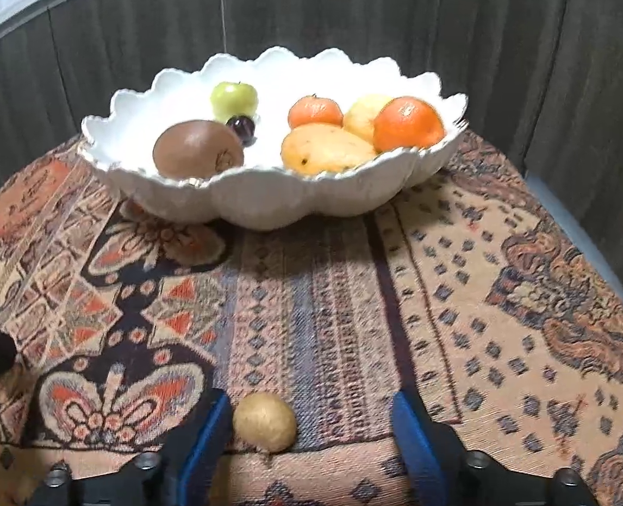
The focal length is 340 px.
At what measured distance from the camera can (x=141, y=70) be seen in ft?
1.955

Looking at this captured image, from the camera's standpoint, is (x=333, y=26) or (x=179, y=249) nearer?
(x=179, y=249)

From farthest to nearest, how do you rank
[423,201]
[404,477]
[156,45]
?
[156,45] > [423,201] > [404,477]

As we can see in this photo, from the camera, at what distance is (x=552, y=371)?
0.420 ft

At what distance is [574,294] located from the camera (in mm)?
165

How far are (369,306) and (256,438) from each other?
8.4 centimetres

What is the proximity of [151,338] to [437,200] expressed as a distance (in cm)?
20.4

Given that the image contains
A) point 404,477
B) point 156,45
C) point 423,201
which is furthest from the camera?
point 156,45

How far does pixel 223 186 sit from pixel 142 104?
20.9 cm

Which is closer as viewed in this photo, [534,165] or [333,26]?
[534,165]

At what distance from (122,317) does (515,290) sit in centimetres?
21.7

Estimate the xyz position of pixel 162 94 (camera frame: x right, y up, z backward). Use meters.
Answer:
(-0.143, 0.161, -0.281)

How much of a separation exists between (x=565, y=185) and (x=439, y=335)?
33.8 cm

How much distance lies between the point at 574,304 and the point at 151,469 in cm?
22.6

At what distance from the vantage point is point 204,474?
0.074m

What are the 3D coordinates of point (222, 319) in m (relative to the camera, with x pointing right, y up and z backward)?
(-0.043, -0.031, -0.154)

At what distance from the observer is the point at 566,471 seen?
0.054 metres

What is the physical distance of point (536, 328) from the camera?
14.7 centimetres

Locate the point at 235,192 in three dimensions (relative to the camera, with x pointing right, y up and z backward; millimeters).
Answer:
(-32, 26, -136)

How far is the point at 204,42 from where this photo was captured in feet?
1.913

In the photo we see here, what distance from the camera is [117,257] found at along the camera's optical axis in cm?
18.5

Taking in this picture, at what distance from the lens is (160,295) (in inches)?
6.44

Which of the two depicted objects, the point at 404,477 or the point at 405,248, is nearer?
the point at 404,477
